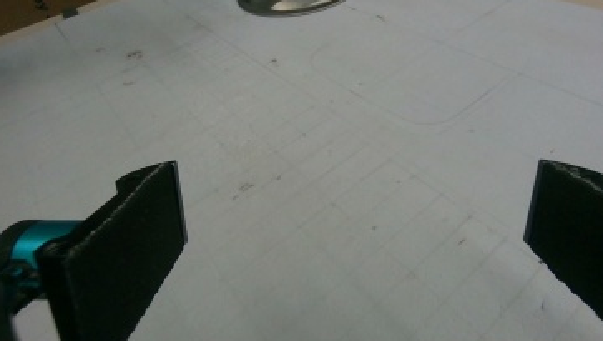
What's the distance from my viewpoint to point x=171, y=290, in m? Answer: Roughly 0.189 m.
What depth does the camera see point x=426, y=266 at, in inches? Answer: Roughly 6.9 in.
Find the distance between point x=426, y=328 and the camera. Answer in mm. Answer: Roughly 157 mm.
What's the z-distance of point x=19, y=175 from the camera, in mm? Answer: Roughly 270 mm.
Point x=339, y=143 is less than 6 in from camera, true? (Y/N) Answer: N.
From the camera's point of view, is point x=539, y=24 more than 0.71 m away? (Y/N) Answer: N.
